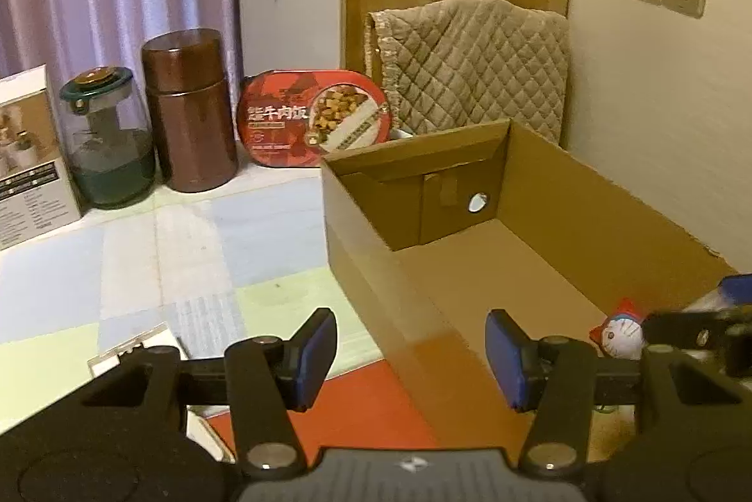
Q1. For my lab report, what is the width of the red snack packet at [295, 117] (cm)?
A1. 12.7

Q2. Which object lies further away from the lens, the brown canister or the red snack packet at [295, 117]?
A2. red snack packet

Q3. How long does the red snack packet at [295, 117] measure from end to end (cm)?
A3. 20.7

